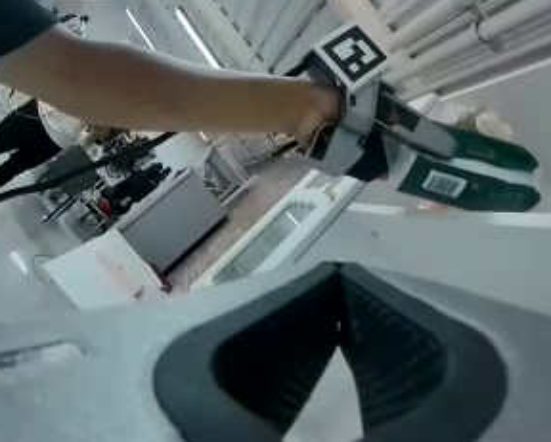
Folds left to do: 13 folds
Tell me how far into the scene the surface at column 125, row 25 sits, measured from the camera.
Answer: 481 centimetres
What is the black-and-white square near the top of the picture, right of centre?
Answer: A printed fiducial marker
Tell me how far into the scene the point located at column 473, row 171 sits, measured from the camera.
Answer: 26 centimetres
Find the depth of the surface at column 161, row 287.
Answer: 234 centimetres
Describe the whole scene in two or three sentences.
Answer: A bare arm reaches in from the upper left with a gripping device at the hand, in a bright indoor workspace. Behind it are white furniture, cluttered equipment and a ceiling with exposed beams or pipes. A dark, ribbed gripper part fills the bottom of the view.
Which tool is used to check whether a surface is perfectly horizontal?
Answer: A spirit level
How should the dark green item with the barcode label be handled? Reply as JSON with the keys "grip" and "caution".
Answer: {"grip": "hold it gently but firmly by its sides", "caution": "avoid squeezing hard or scraping the label"}
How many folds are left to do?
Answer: 13 folds
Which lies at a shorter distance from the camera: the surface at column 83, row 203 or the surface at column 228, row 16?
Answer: the surface at column 228, row 16
